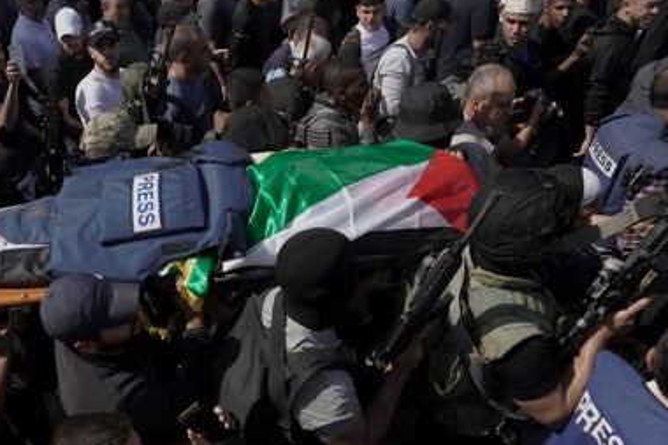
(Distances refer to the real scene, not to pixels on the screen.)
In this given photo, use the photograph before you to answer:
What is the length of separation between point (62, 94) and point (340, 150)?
121 inches

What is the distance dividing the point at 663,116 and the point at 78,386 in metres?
3.30

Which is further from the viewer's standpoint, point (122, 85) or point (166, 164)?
point (122, 85)

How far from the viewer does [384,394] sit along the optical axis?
251 cm

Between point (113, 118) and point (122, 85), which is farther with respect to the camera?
point (122, 85)

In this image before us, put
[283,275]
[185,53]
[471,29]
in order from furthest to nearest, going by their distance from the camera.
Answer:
[471,29], [185,53], [283,275]

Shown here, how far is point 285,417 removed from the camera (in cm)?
223

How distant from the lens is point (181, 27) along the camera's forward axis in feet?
14.4

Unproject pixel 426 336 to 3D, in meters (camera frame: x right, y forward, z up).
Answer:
(0.35, 2.60, -0.46)

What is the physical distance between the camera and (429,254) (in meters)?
2.79

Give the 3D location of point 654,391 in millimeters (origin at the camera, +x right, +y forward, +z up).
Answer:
(1021, 2224, -549)

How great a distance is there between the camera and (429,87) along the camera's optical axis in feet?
12.2

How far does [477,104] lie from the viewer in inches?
154

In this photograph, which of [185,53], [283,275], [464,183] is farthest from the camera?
[185,53]

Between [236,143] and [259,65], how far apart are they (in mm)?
2370

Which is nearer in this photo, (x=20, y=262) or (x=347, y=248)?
(x=347, y=248)

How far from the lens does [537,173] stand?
2.71 meters

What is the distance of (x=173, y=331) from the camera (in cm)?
264

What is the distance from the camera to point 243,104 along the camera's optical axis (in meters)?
4.13

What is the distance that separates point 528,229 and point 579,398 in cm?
63

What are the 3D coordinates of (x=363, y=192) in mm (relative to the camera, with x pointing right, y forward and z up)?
(116, 2913, 132)

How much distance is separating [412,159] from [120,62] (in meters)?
2.87

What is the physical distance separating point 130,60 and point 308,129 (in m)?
2.30
